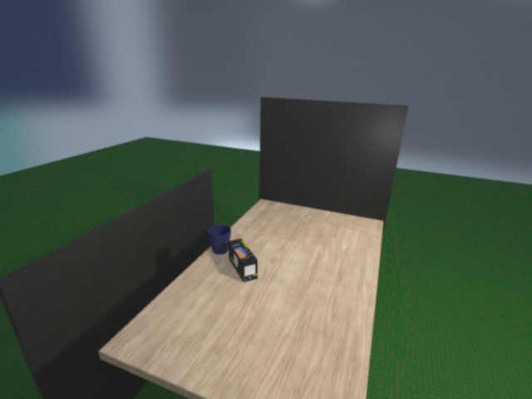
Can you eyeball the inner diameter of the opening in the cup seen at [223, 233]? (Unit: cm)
About 8.6cm
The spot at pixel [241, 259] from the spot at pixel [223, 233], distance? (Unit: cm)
About 23.7cm
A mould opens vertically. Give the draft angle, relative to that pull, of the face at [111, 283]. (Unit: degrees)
About 0°
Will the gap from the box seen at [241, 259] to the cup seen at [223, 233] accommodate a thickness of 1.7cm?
Yes
